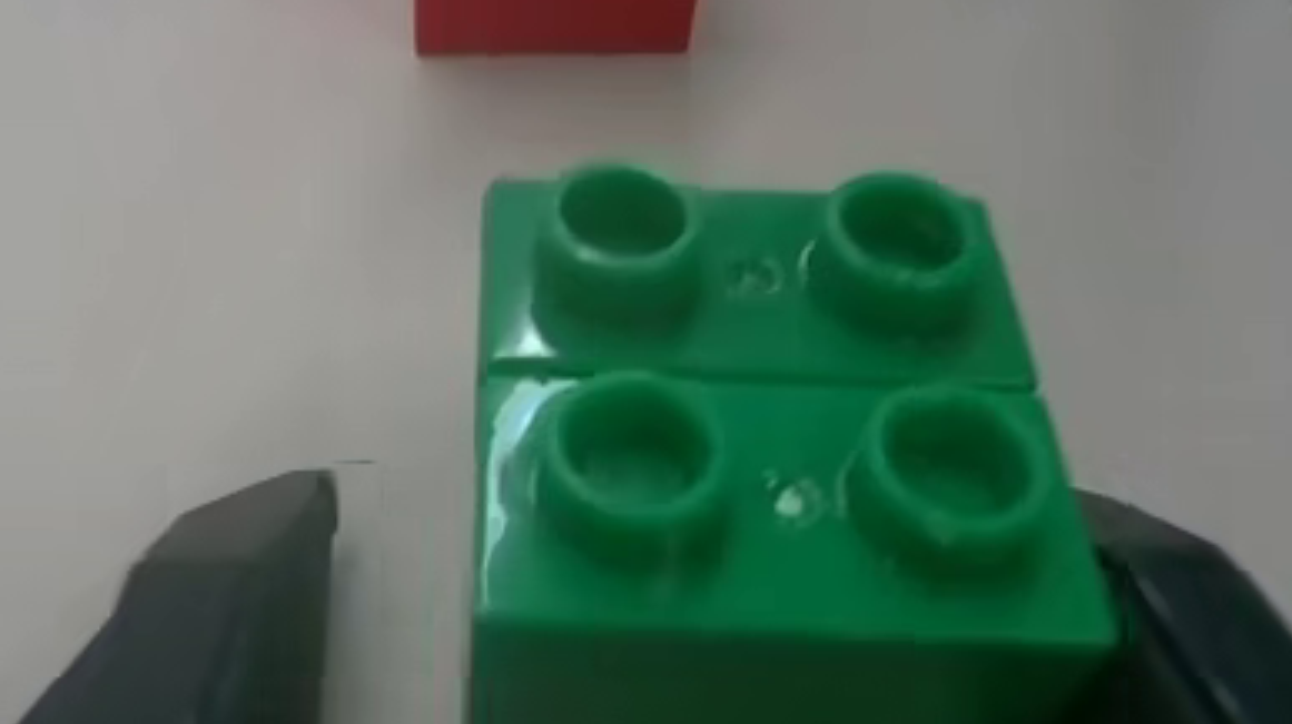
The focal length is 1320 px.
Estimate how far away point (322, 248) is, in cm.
12.7
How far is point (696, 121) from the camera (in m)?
0.14
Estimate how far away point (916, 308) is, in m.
0.08
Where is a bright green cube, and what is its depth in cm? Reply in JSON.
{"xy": [772, 528], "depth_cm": 7.1}
